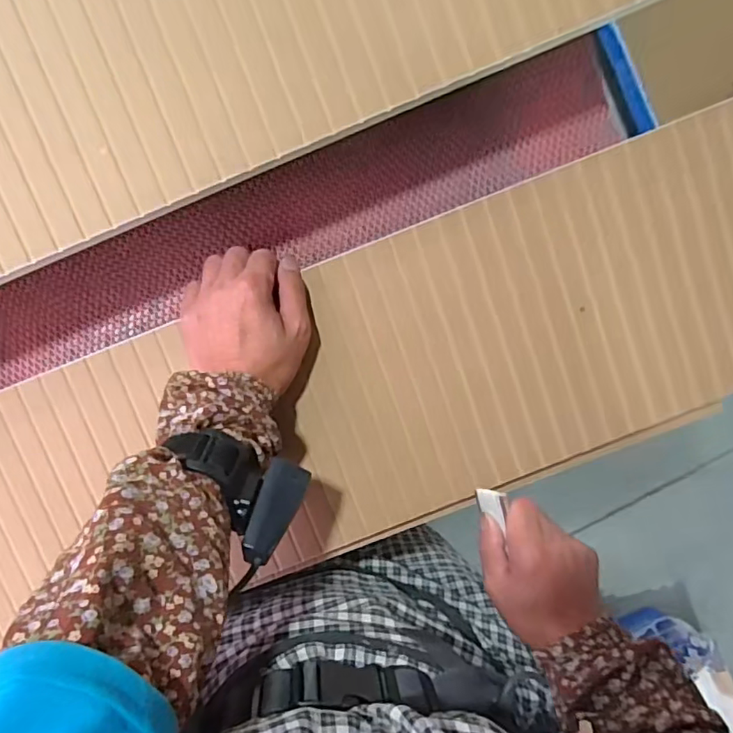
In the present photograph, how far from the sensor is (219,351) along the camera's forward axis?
1.340 feet

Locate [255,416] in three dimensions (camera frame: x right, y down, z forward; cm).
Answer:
(-7.8, 3.6, 37.6)

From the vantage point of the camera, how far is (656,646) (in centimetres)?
39.1

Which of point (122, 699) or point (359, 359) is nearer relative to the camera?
point (122, 699)

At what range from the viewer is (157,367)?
43.6 cm

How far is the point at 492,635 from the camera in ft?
1.639

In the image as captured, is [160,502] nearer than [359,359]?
Yes

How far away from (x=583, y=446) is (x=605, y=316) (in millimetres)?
106

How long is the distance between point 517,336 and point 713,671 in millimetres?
1057

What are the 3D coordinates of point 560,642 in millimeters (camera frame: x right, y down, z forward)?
(140, 202, 396)

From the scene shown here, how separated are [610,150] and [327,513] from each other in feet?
1.174

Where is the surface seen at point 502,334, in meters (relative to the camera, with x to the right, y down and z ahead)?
(0.107, -0.020, 0.483)

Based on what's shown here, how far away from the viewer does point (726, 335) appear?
1.670 ft

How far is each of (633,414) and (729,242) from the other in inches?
5.96

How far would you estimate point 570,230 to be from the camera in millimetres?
495

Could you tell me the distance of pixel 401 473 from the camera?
464mm

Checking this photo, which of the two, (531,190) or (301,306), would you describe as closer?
(301,306)

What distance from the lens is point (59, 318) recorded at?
0.451 meters

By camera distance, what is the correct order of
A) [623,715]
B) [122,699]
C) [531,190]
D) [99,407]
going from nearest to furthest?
[122,699]
[623,715]
[99,407]
[531,190]

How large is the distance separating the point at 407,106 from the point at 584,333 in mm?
223

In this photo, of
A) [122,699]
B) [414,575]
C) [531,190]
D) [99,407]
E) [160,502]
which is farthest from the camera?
[414,575]

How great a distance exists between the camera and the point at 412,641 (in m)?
0.369

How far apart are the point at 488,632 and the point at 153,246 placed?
453mm
